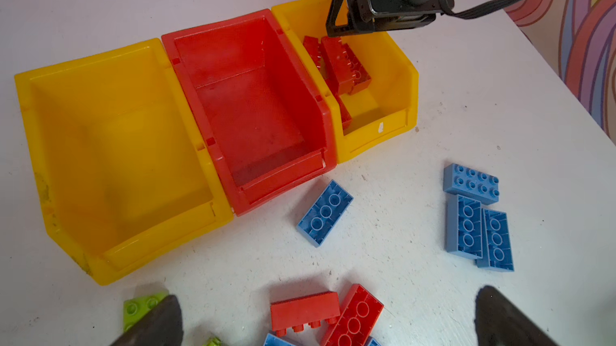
1. Which direction, left or right, would a camera pan that heads away from the yellow bin @ (131, 194)?
right
2. If a pan meant to centre the yellow bin @ (131, 194) went the wrong way, which edge of the view would the yellow bin @ (131, 194) drift toward, left or right?
left
